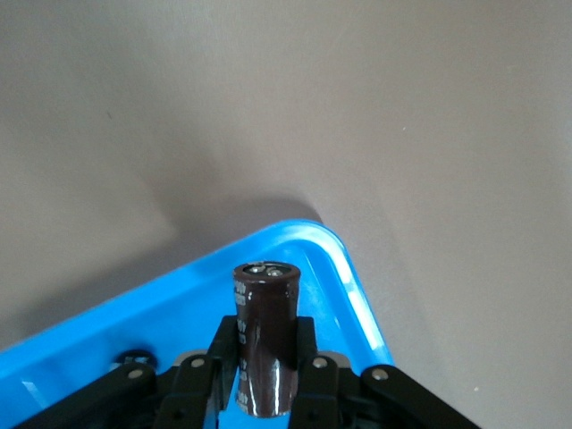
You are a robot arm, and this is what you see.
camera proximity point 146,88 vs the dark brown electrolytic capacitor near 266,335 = The dark brown electrolytic capacitor near 266,335
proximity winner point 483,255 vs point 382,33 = Point 382,33
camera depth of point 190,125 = 22 cm
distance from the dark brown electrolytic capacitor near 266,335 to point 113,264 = 14 cm
